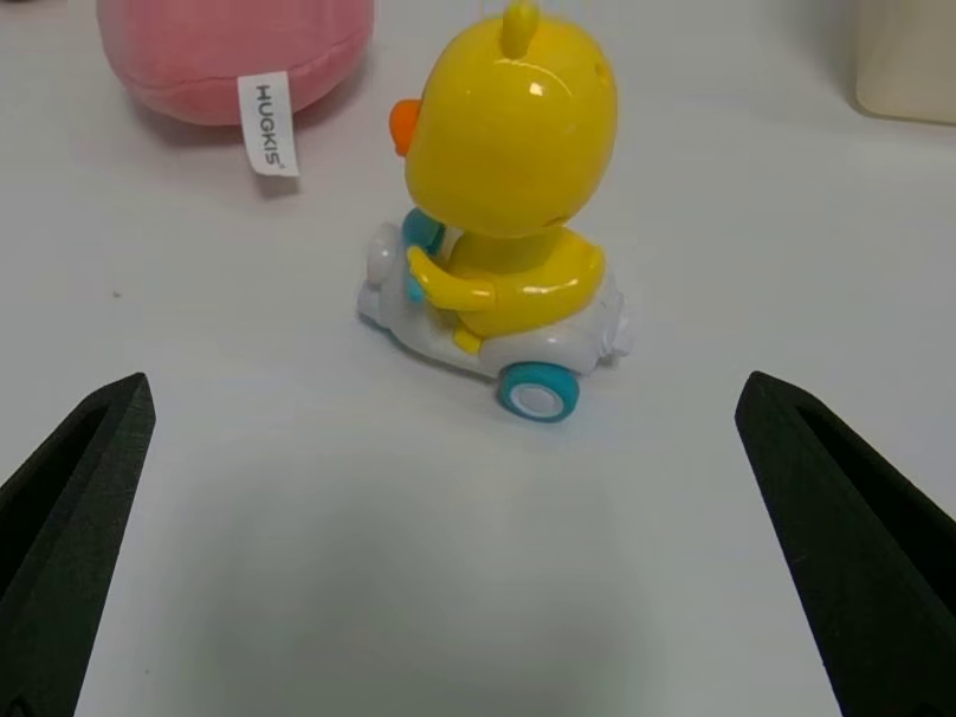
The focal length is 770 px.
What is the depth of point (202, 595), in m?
0.239
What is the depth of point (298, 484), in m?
0.256
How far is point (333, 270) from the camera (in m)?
0.305
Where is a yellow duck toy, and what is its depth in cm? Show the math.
Location: (504, 137)
Opposite edges: (409, 187), (608, 161)
Span in pixels = √((608 - 409)² + (187 - 161)²) = 201 px
Physical span ≈ 5.0 cm
Depth = focal length × physical span / span in pixels = 770 × 5.0 / 201 = 19.2 cm
